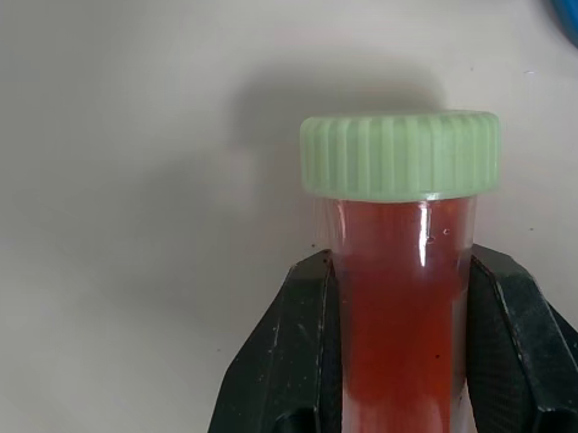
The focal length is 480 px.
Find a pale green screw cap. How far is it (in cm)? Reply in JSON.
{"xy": [427, 156], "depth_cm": 7.2}
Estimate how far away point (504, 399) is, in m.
0.068
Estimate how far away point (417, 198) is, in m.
0.073
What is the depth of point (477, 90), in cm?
9.6
